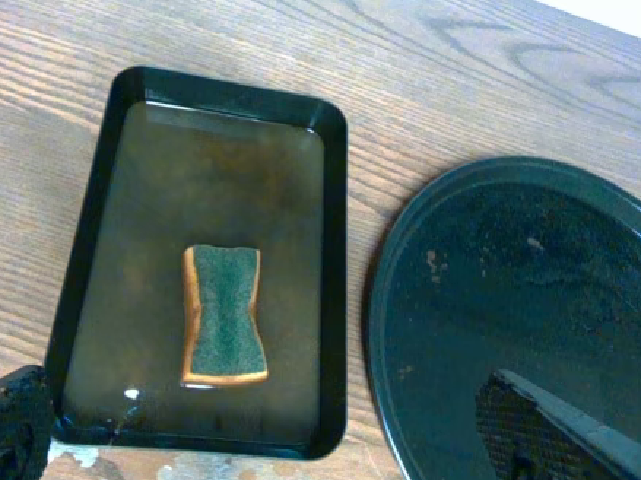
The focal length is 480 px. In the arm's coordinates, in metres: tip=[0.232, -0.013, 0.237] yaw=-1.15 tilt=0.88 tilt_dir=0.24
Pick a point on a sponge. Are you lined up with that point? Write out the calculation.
Sponge: at (225, 356)
Going straight down, the gripper lands at: (183, 418)
Error right in the image ≈ 0.022 m
Error up in the image ≈ 0.037 m
Image right, in the arm's axes = (cos(yaw), sin(yaw)) = (cos(-1.15), sin(-1.15)) = (0.408, -0.913)
Image up, in the arm's axes = (-sin(yaw), cos(yaw)) = (0.913, 0.408)
Move = error right × image right + error up × image up = 0.022 × (0.408, -0.913) + 0.037 × (0.913, 0.408) = (0.043, -0.005) m
Goal = tip + move = (0.232, -0.013) + (0.043, -0.005) = (0.275, -0.018) m
Distance to move = √(0.043² + (-0.005)²) = 0.043 m
Lined up (within 0.02 m)? 0.043 ≥ 0.02, so no
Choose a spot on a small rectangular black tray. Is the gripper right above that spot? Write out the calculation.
Small rectangular black tray: at (219, 171)
Going straight down, the gripper lands at: (183, 418)
Error right in the image ≈ 0.014 m
Error up in the image ≈ 0.188 m
Image right, in the arm's axes = (cos(yaw), sin(yaw)) = (cos(-1.15), sin(-1.15)) = (0.408, -0.913)
Image up, in the arm's axes = (-sin(yaw), cos(yaw)) = (0.913, 0.408)
Move = error right × image right + error up × image up = 0.014 × (0.408, -0.913) + 0.188 × (0.913, 0.408) = (0.177, 0.064) m
Goal = tip + move = (0.232, -0.013) + (0.177, 0.064) = (0.409, 0.051) m
Distance to move = √(0.177² + 0.064²) = 0.188 m
Lined up (within 0.02 m)? 0.188 ≥ 0.02, so no
